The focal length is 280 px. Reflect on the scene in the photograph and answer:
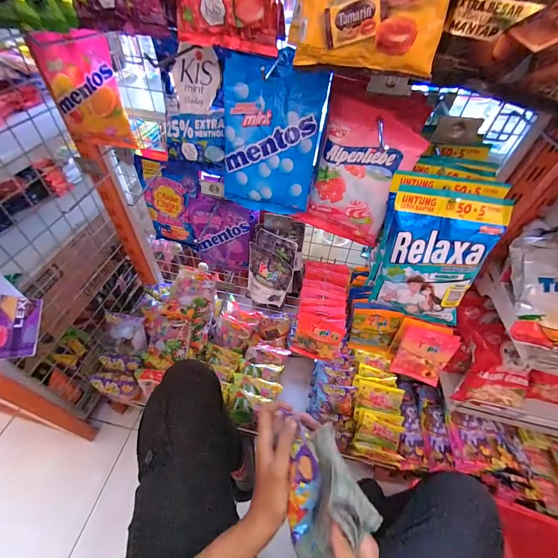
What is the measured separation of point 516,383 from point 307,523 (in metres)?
0.597

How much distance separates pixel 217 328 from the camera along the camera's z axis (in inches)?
37.48

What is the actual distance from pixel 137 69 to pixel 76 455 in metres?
1.090

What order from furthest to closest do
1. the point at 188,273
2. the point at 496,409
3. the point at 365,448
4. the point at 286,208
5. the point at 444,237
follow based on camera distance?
the point at 188,273 → the point at 365,448 → the point at 496,409 → the point at 286,208 → the point at 444,237

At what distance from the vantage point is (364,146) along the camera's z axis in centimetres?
40.6

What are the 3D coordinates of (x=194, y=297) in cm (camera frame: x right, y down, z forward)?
(-25.3, 5.5, 84.1)

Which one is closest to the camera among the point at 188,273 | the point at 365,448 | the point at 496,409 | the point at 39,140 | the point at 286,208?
the point at 286,208

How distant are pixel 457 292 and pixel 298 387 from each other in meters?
0.675

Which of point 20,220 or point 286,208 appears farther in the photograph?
point 20,220

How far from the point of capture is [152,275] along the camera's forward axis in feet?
3.055

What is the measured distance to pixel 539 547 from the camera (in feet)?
2.357

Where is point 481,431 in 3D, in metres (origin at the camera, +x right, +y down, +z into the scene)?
(0.505, 0.381, 0.731)

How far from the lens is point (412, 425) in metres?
0.825

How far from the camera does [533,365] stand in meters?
0.492

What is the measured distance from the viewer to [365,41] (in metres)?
0.259

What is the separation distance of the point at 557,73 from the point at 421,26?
12.4cm

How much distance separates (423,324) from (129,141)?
73.3 centimetres

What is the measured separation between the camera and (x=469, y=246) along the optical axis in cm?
37.8

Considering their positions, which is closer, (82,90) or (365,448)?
(82,90)

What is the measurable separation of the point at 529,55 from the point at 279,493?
49.5cm

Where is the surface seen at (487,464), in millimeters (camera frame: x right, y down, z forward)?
(488, 434, 689)

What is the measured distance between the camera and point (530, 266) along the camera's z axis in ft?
1.657

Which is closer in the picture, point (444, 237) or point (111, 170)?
point (444, 237)
